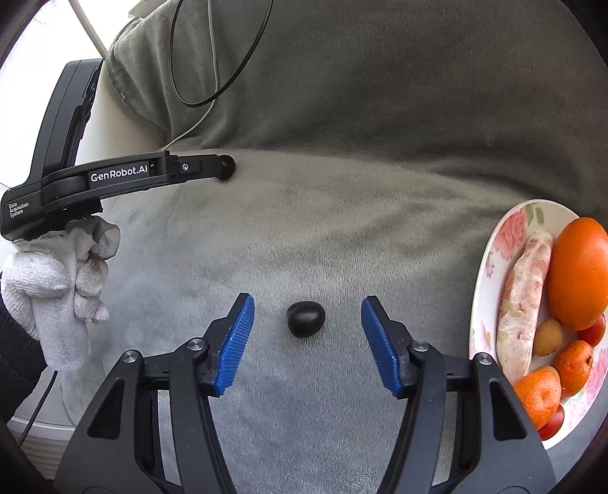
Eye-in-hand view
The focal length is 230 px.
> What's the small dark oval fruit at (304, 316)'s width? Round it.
2 centimeters
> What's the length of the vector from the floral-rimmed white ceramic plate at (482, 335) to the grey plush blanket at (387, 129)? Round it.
18 centimeters
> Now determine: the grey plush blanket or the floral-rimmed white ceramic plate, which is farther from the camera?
the grey plush blanket
